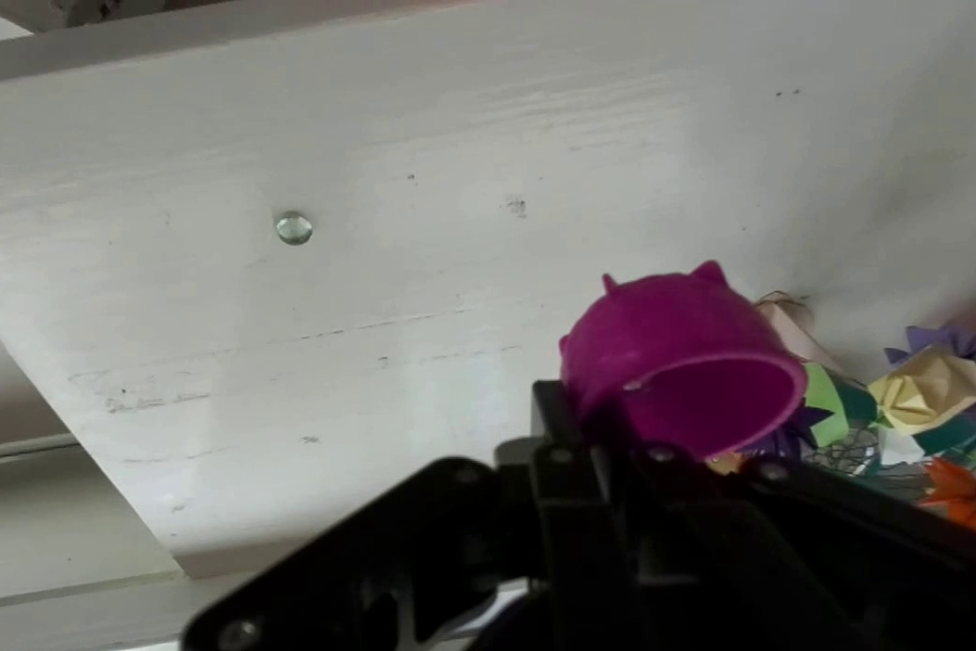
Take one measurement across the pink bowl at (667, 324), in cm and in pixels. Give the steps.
Real size: about 5.1 cm
Edges: (561, 380), (787, 349)
Apparent size = sqrt((787 - 561)^2 + (380 - 349)^2) = 228 px
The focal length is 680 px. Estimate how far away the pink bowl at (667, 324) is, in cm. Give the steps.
Distance from the camera = focal length * real size / apparent size = 680 * 5.1 / 228 = 15.2 cm
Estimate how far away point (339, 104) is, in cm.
33.1
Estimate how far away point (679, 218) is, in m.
0.398
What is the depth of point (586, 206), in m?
0.386
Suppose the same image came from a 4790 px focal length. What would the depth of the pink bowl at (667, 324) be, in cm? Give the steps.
Distance from the camera = focal length * real size / apparent size = 4790 * 5.1 / 228 = 107.1 cm
